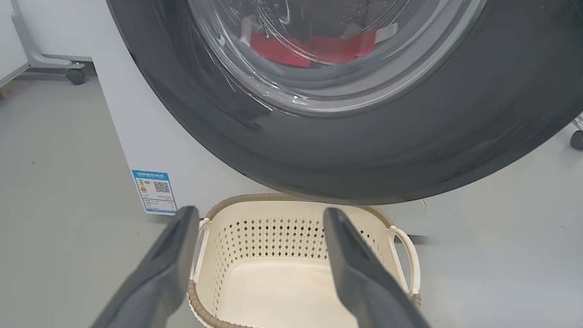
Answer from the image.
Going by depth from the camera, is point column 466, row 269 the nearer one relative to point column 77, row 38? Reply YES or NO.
YES

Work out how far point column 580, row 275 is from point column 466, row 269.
around 21.3 cm

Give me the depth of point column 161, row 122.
around 45.2 cm

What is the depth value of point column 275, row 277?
around 52.5 cm

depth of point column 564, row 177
around 81.3 cm

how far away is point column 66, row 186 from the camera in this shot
around 65.8 cm

